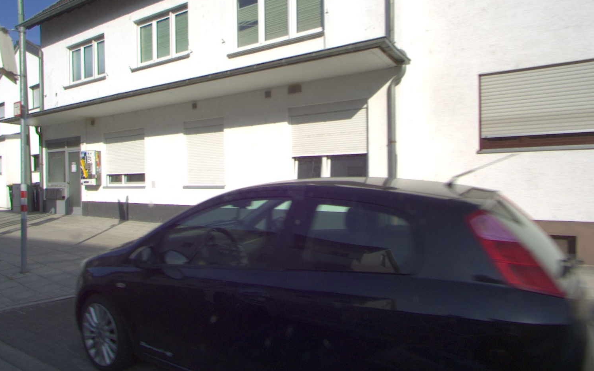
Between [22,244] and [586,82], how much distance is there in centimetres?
1032

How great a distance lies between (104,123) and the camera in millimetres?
11501

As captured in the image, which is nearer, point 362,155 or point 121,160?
point 362,155

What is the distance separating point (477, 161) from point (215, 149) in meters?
5.70

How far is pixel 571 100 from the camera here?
6.33 meters

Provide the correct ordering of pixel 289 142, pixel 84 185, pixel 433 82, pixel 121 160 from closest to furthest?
pixel 433 82 → pixel 289 142 → pixel 121 160 → pixel 84 185

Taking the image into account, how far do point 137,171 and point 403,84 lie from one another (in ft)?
25.1

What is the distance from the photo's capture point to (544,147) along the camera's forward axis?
6.53 meters

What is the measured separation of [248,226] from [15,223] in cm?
980

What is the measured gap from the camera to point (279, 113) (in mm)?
8360

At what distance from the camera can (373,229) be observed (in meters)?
3.25

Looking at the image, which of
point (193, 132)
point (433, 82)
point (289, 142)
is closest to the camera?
point (433, 82)

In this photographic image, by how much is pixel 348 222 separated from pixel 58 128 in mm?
13184

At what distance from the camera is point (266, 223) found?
3.82 meters

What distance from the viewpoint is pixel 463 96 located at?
7.06 m

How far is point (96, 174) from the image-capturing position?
11.5 meters

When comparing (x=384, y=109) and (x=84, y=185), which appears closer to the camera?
(x=384, y=109)

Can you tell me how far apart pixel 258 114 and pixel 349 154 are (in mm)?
2321

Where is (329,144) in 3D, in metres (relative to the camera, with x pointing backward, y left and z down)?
(-7.93, -0.65, -0.79)

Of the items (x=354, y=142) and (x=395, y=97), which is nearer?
(x=395, y=97)

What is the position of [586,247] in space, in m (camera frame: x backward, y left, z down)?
(-6.24, -4.39, 0.90)

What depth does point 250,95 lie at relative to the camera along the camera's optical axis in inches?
345

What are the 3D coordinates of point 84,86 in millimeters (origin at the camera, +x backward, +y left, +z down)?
(-12074, 6844, -3080)
